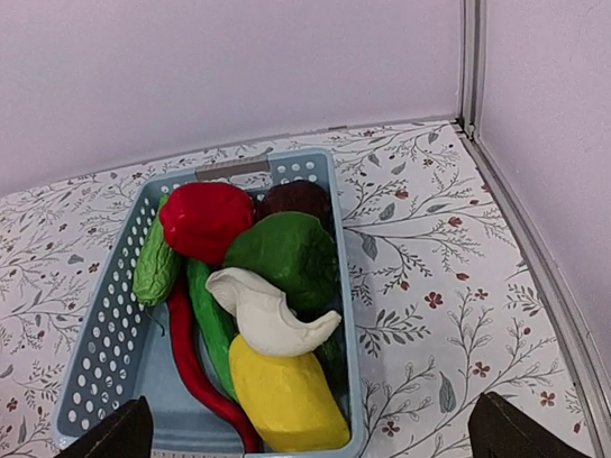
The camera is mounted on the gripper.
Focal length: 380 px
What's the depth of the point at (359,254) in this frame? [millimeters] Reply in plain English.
383 mm from the camera.
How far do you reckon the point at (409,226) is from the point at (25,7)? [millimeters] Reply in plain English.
It's about 654 mm.
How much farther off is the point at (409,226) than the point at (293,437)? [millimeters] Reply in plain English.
The point at (409,226) is 182 mm farther back.
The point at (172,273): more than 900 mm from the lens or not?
No
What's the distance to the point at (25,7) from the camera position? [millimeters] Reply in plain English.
It's 420 mm away.
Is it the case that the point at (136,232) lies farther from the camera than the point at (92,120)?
No
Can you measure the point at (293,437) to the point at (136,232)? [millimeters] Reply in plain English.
Best guess: 250 mm.
